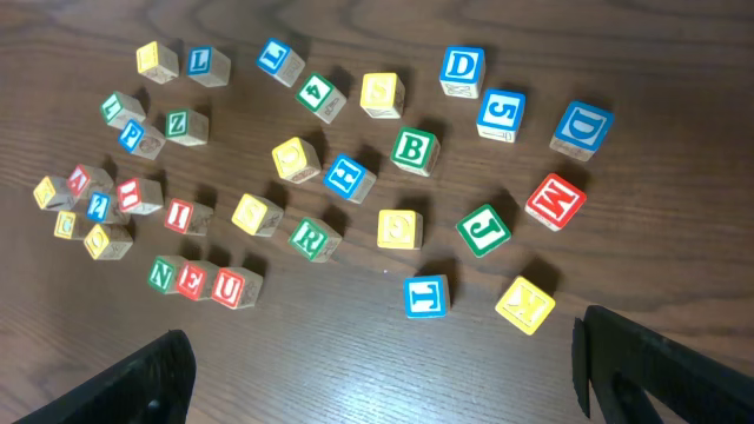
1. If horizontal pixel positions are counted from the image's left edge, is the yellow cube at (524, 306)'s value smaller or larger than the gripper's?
Larger
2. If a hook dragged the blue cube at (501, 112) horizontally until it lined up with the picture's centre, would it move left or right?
Left
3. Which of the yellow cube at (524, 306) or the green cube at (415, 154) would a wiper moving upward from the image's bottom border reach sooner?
The yellow cube
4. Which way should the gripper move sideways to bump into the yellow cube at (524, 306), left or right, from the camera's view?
Right
